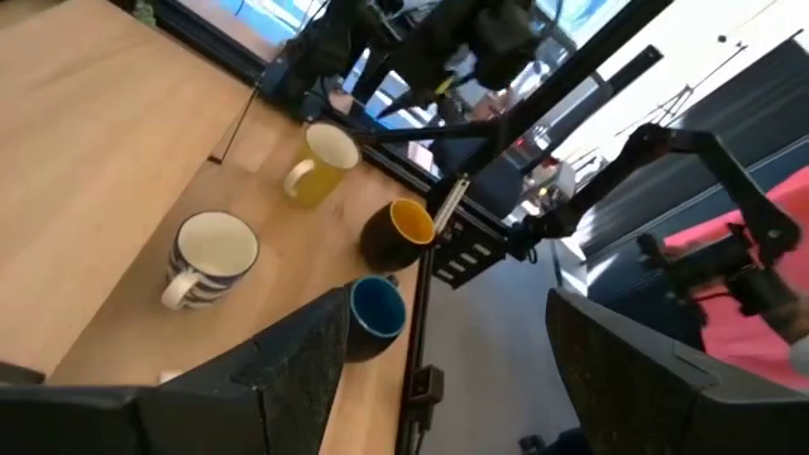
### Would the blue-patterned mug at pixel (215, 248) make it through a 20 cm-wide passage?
Yes.

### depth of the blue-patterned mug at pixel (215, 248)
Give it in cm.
Approximately 43.7 cm.

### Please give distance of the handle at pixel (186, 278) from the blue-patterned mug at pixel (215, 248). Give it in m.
Approximately 0.044 m.

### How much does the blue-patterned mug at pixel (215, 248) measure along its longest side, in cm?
Approximately 11.7 cm.

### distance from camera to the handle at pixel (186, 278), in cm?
Approximately 40.9 cm.

